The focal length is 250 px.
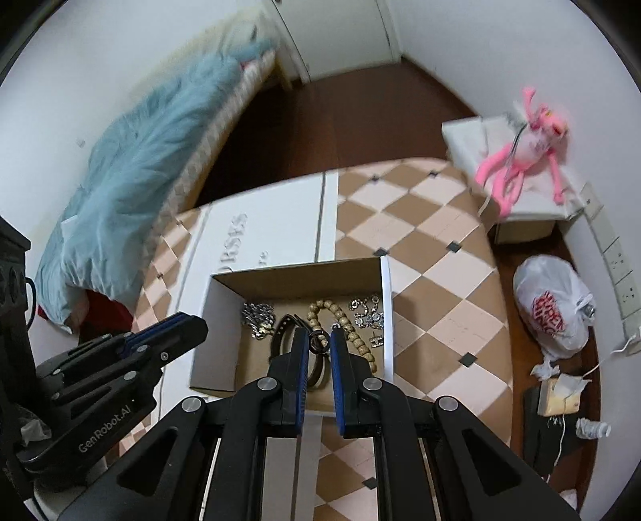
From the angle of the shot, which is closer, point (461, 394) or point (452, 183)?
point (461, 394)

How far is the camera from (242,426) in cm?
5.5

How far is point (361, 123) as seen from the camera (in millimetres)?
1150

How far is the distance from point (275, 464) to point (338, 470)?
0.068m

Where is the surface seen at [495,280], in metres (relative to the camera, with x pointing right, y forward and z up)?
(0.183, 0.209, -0.008)

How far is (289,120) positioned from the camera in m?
1.418

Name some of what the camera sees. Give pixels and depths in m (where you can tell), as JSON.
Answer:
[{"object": "wooden bead bracelet", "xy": [346, 322]}, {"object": "silver chain", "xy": [259, 316]}, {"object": "open cardboard box", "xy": [298, 267], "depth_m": 0.214}, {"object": "small dark ring", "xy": [317, 344]}, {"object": "plastic bag", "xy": [553, 308]}, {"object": "pink plush toy", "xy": [525, 152]}]

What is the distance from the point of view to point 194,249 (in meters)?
0.387

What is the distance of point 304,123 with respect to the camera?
1335 millimetres

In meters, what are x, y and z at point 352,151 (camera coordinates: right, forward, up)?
(0.158, 1.056, 0.570)

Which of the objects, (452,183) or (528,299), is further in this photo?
(528,299)

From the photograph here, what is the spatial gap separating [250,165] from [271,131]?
0.360 m

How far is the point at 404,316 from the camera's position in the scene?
23.0 centimetres

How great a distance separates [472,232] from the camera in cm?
24.0

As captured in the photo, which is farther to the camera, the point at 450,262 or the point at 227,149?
the point at 227,149

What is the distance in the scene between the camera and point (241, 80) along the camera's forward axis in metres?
0.936

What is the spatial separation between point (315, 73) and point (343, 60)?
28.2 centimetres

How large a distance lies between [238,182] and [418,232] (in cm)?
120.2
